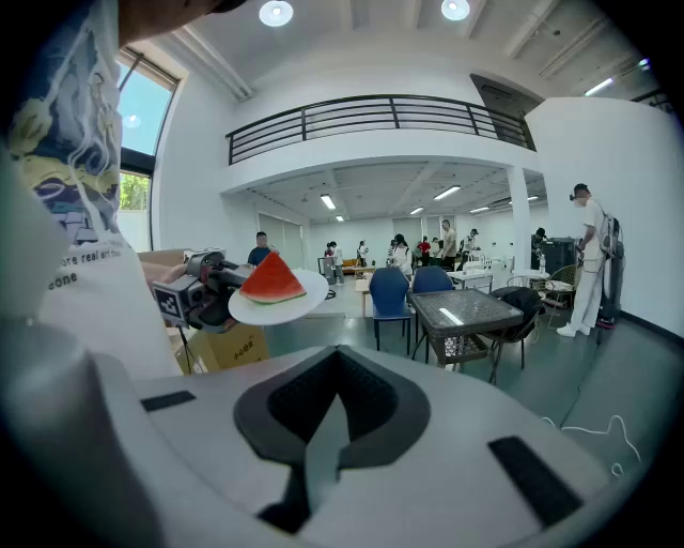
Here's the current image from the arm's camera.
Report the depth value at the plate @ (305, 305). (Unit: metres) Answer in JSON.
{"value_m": 0.2}

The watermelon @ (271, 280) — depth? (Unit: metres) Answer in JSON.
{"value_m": 0.2}

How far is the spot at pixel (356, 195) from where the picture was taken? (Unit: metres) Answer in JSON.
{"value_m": 4.4}

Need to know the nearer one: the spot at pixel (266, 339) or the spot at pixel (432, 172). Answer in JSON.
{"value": "spot at pixel (266, 339)"}

